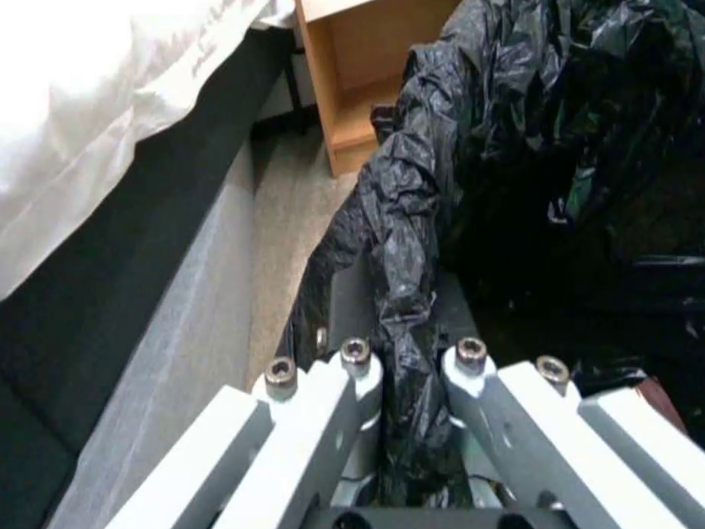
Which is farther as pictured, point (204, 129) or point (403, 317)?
point (204, 129)

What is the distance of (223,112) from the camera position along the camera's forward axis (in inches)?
22.71

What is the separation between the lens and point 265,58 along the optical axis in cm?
79.2

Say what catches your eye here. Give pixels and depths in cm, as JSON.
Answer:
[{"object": "crinkly black bag", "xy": [538, 142], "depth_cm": 17.0}]

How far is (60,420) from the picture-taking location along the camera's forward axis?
0.274 m

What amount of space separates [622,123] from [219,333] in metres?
0.439

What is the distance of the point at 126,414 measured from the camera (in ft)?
1.042

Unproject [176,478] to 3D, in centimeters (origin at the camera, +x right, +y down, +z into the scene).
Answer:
(-3.1, 2.8, 6.5)

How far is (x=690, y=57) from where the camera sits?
0.152m

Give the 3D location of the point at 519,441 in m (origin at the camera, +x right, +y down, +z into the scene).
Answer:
(0.034, 0.027, 0.075)

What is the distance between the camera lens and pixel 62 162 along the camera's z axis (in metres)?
0.230

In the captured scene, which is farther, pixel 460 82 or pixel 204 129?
pixel 204 129

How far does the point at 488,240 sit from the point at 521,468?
0.135m

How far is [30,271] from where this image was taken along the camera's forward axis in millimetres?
230

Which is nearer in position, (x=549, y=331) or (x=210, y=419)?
(x=210, y=419)

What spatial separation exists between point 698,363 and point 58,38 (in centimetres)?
39.1

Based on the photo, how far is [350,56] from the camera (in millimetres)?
1079

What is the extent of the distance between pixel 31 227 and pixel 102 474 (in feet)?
0.494
